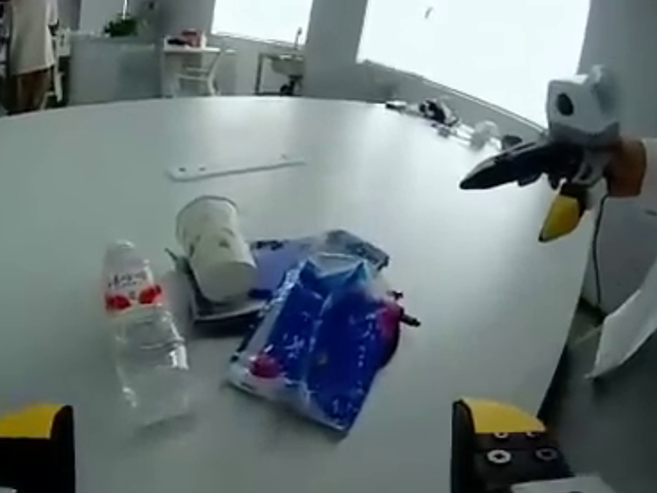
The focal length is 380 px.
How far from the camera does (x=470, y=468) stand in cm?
7.8

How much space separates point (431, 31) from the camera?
243.0 centimetres

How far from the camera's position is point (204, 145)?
0.715 m

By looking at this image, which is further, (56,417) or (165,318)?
(165,318)

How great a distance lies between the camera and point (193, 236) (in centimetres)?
32.0

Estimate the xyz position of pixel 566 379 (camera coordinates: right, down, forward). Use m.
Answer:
(0.296, 0.157, 0.369)

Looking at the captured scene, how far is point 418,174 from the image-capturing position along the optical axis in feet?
2.894

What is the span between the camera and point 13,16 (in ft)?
4.825

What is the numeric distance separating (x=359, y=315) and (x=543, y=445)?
24.5 centimetres

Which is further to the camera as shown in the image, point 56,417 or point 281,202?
point 281,202

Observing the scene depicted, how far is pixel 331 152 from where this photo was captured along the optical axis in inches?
33.41

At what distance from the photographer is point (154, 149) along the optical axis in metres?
0.648

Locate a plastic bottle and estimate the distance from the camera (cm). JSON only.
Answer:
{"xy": [143, 333], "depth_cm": 22.9}

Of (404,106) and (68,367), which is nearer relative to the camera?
(68,367)

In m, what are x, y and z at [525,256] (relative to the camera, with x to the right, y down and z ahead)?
(0.369, 0.018, 0.631)

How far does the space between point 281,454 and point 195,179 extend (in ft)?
1.507

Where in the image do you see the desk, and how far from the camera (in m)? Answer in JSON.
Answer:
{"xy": [18, 283], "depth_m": 0.279}

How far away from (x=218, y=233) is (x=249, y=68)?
4.005 m

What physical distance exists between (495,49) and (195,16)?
395.7cm
